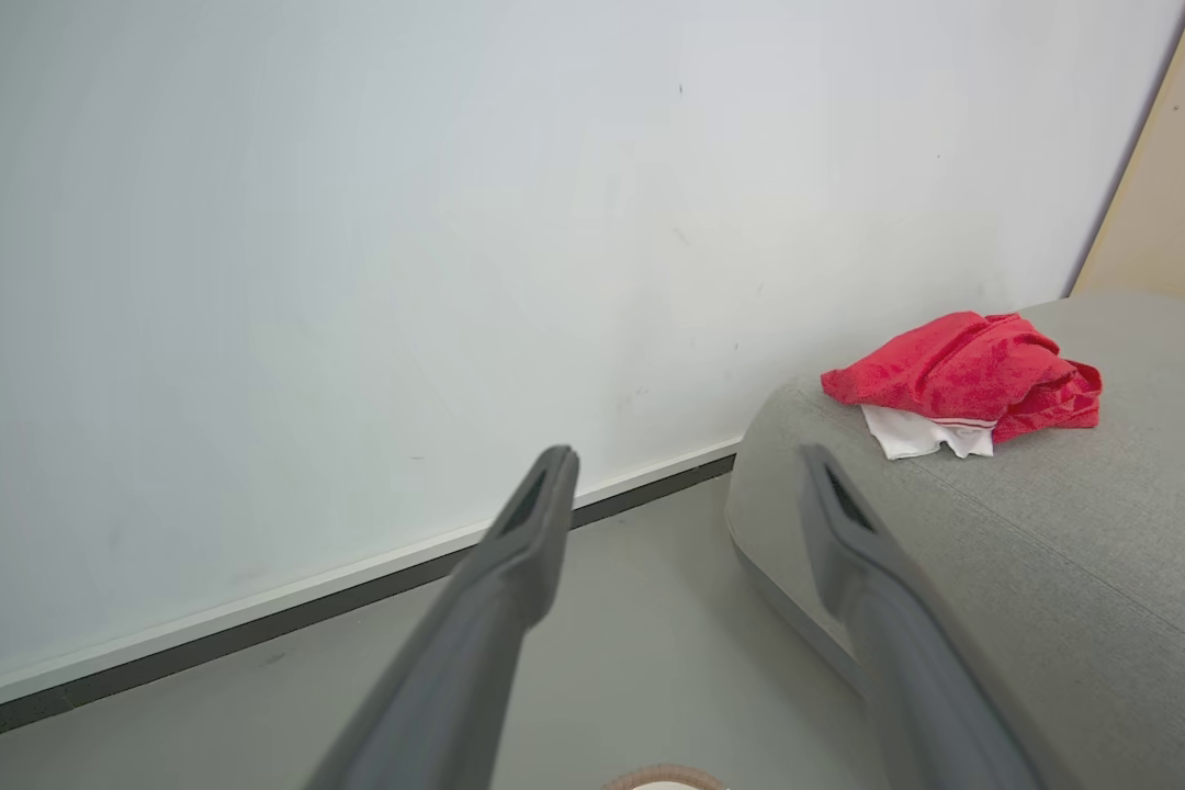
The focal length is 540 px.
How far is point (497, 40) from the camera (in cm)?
47.8
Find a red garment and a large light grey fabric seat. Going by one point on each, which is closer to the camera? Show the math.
Red garment: at (974, 369), depth ≈ 46.4 cm
Large light grey fabric seat: at (1140, 552), depth ≈ 38.8 cm
Comparison: 38.8 < 46.4
Answer: large light grey fabric seat
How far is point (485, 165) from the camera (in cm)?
52.3
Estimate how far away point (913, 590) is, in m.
0.07
